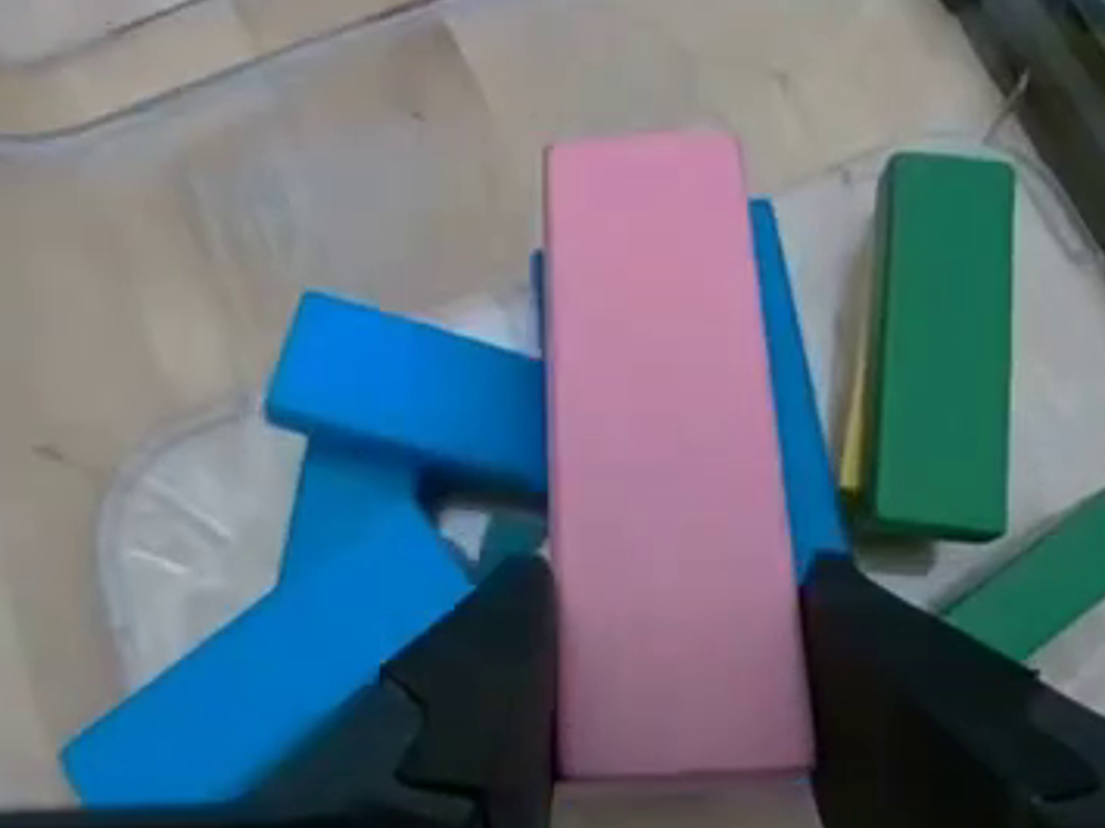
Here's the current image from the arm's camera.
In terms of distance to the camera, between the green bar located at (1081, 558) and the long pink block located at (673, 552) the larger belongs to the green bar.
